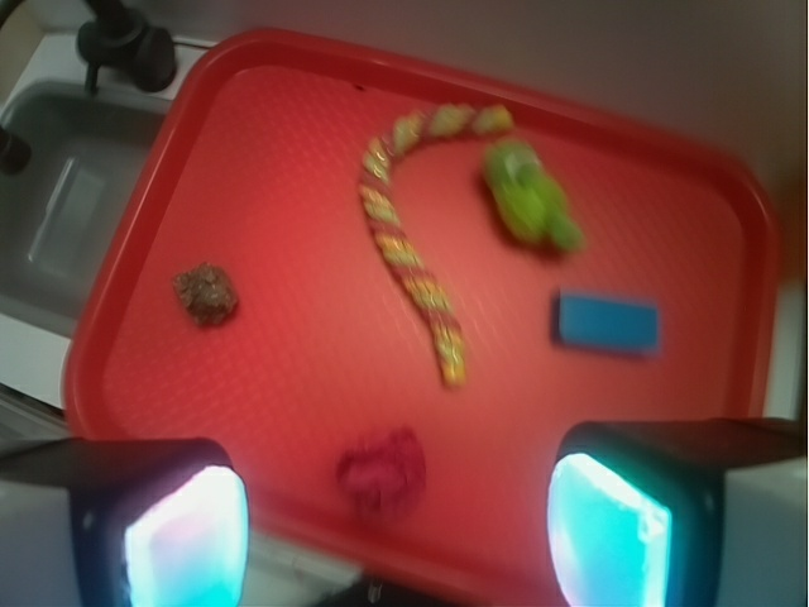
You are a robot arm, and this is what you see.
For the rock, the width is 30mm.
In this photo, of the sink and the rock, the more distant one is the sink.
